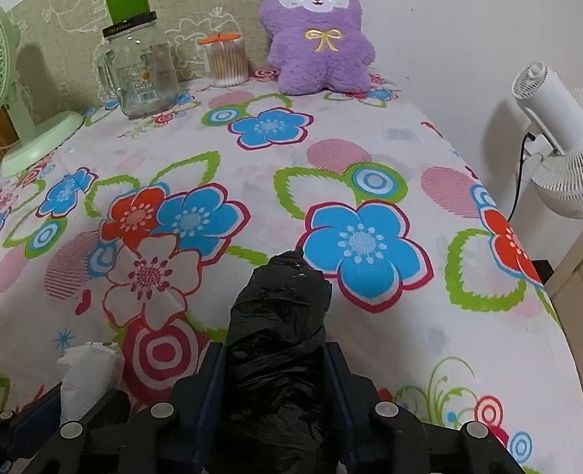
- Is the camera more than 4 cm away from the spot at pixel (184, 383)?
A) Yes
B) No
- A
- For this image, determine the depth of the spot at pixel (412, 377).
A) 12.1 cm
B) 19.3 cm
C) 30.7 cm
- A
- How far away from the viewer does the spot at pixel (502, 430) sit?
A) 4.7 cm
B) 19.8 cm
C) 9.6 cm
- C
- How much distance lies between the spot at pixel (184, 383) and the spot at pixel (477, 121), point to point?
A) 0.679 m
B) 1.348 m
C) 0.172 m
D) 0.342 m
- A
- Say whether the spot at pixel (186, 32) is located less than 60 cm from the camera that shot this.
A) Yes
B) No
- A
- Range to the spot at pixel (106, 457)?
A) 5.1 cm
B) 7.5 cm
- A
